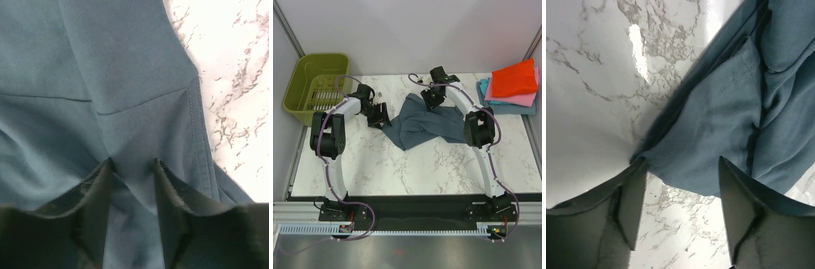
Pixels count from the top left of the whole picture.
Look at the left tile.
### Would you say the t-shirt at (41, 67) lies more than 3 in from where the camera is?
yep

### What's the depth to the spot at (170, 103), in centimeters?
about 13.6 cm

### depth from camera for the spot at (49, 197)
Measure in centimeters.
about 15.1 cm

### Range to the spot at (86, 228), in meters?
about 0.074 m

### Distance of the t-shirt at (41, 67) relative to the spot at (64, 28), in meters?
about 0.027 m

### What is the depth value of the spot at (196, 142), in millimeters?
about 149 mm

